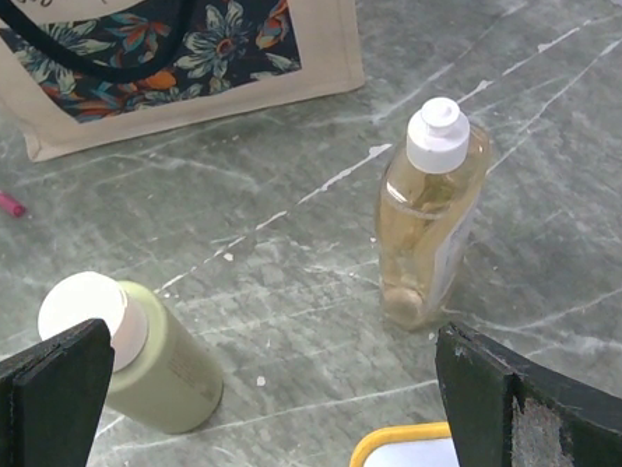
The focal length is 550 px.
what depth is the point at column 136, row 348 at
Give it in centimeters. 29.0 cm
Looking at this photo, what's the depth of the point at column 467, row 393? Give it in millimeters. 124 mm
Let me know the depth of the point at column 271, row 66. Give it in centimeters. 53.1 cm
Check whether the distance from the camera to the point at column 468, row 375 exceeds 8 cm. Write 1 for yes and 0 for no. 1
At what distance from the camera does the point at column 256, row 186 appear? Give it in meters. 0.498 m
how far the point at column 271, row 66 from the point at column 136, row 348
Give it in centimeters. 33.1 cm
